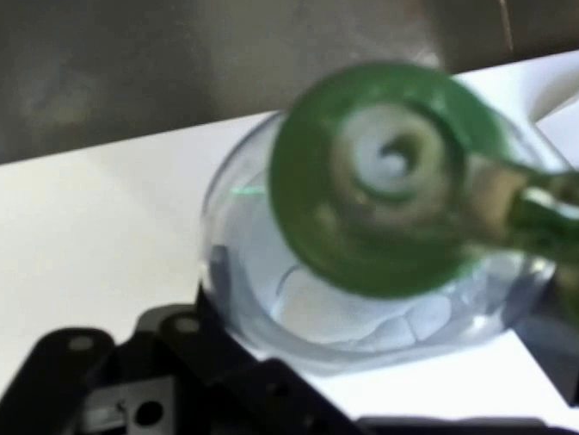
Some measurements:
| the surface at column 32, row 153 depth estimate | 46.4 cm |
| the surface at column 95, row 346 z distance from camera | 11.0 cm |
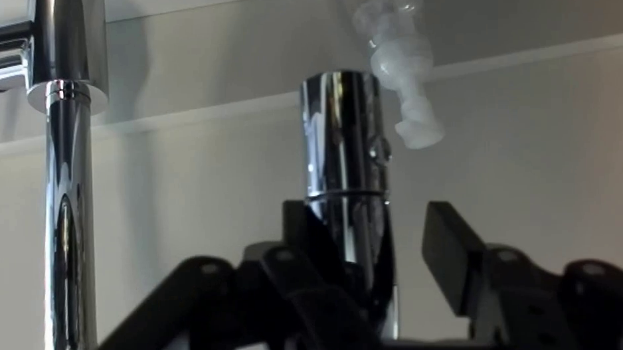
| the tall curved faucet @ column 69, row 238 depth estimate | 29.2 cm |
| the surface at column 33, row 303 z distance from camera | 36.6 cm |
